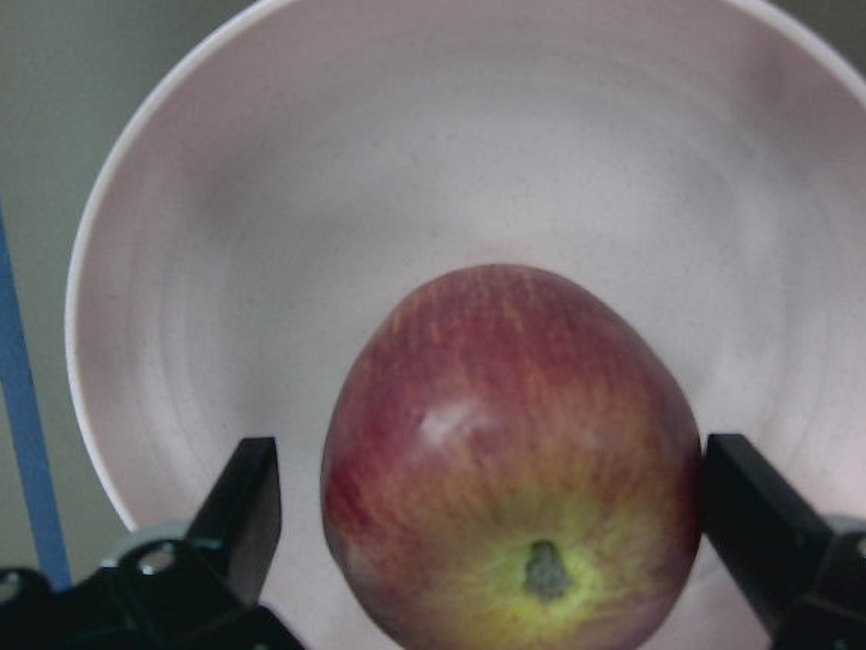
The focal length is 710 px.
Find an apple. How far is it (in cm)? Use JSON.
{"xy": [510, 462], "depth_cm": 11.1}
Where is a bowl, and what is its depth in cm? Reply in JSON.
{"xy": [587, 110], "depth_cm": 15.2}
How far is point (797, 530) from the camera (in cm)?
10.8
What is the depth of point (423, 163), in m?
0.161
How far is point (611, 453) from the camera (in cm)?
11.3
